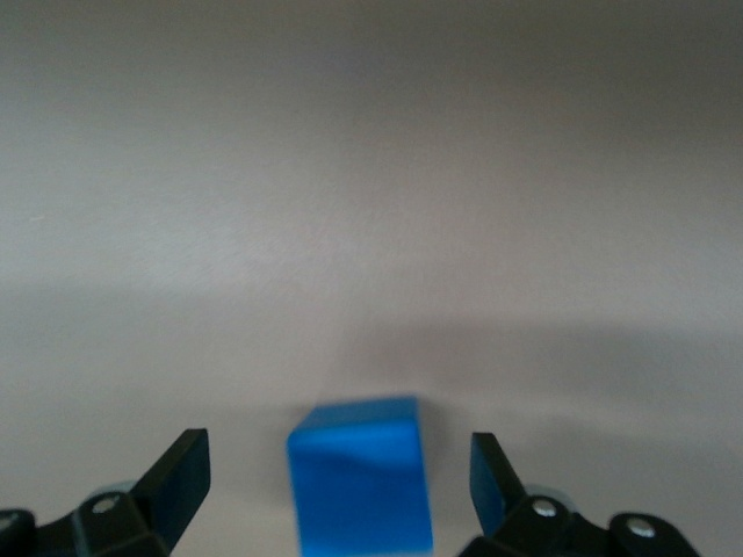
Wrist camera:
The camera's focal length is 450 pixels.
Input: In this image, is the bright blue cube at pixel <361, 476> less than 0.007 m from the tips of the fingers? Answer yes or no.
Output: no
